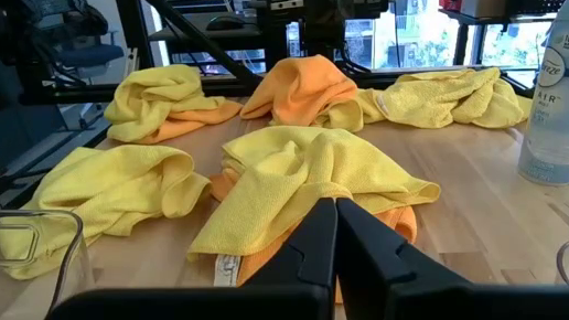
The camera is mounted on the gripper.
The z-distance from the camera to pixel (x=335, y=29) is 65.5 cm.
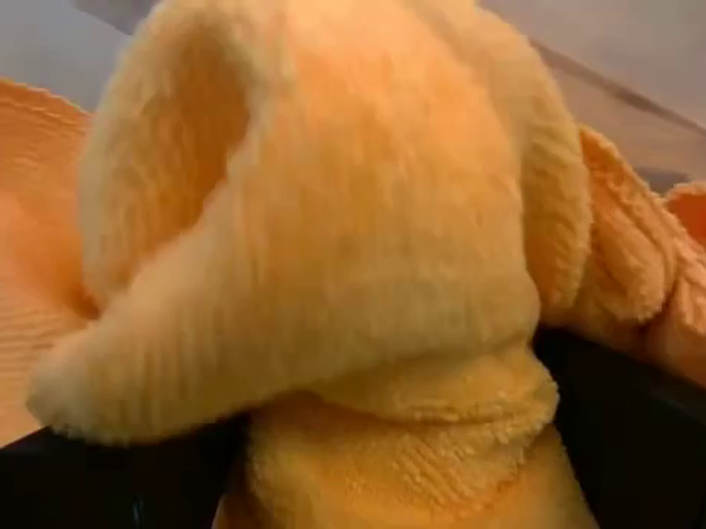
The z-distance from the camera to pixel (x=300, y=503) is 7.0 cm.
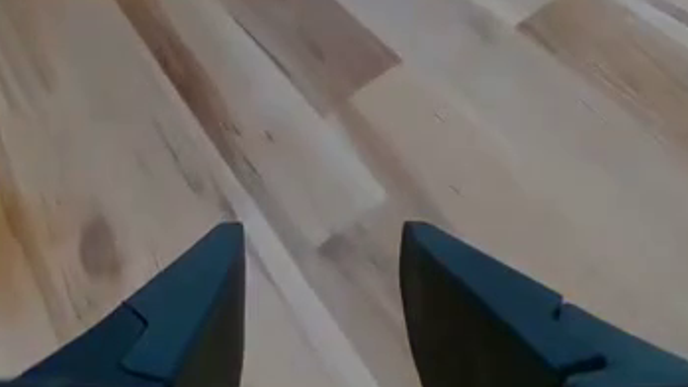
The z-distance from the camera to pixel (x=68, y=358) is 6.1 cm.
